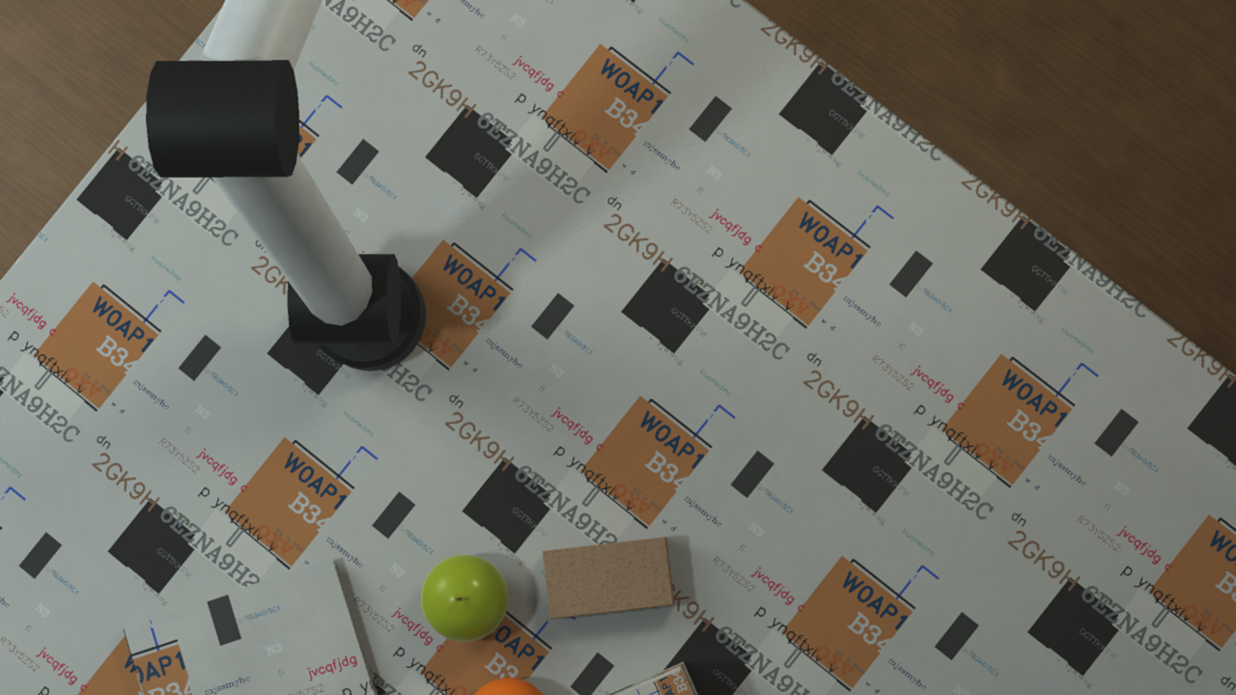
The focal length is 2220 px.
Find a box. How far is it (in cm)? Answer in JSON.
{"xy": [608, 577], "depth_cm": 154.5}
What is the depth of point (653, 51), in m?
1.603
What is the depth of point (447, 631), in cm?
152.7
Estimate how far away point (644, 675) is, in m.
1.562
